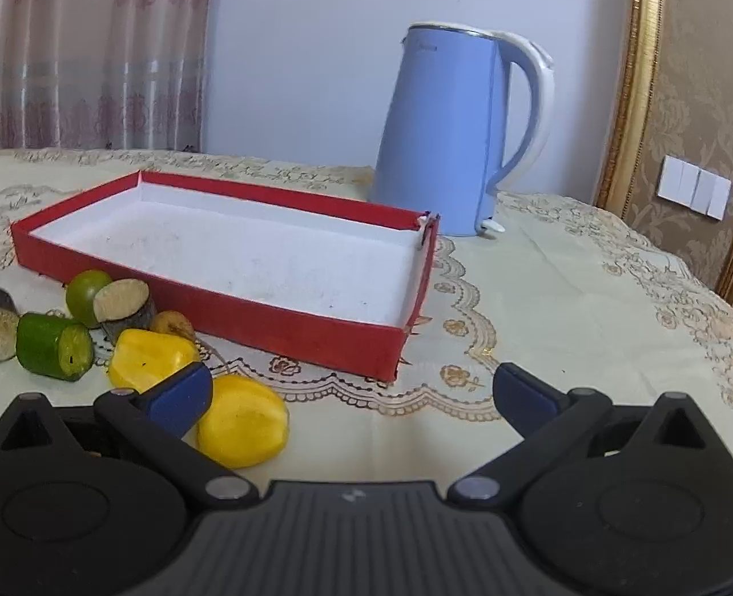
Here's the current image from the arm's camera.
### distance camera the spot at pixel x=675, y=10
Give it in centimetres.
Approximately 54.0 centimetres.

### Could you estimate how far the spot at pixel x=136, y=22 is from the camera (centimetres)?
Approximately 94.2 centimetres.

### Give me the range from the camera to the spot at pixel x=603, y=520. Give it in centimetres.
Approximately 4.7 centimetres.

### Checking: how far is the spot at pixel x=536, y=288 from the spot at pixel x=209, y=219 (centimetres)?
Approximately 31.5 centimetres.

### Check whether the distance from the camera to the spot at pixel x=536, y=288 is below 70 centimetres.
Yes.

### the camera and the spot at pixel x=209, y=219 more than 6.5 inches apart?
Yes.

